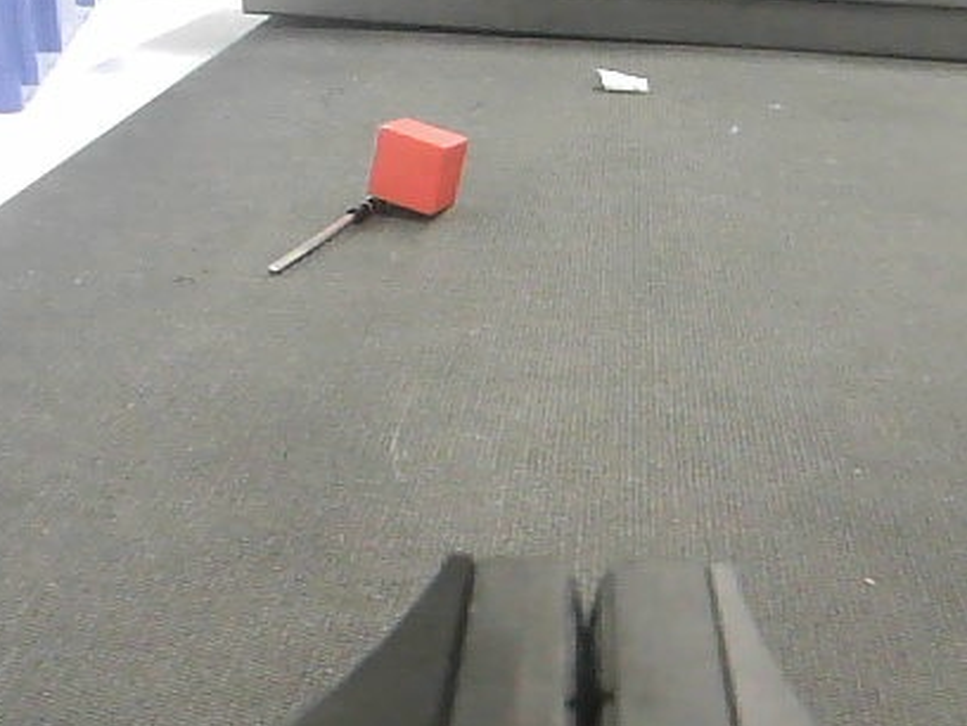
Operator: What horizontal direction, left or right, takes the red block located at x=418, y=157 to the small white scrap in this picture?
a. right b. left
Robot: a. right
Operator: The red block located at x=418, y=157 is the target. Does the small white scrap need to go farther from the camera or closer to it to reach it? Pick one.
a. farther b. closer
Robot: b. closer
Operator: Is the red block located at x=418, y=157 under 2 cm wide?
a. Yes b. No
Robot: b. No
